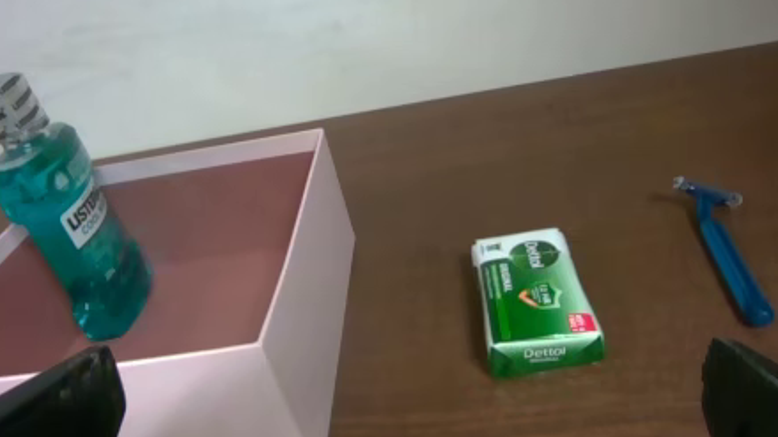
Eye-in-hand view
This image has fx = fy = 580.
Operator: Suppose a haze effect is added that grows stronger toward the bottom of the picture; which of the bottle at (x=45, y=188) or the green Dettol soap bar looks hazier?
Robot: the green Dettol soap bar
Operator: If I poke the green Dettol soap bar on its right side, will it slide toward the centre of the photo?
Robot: yes
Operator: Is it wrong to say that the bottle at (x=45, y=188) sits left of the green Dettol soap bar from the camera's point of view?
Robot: no
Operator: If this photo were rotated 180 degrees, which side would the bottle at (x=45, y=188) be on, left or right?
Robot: right
